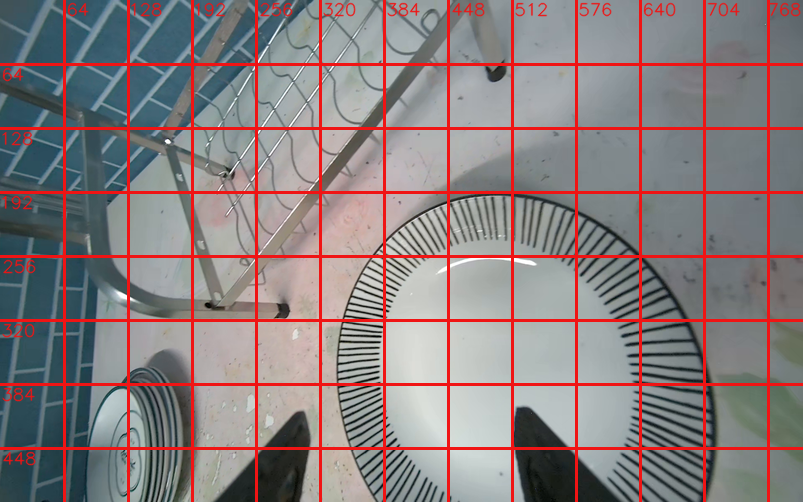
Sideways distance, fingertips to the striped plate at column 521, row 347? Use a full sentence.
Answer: The left-right offset of the striped plate at column 521, row 347 with respect to the end effector is 7.5 centimeters right.
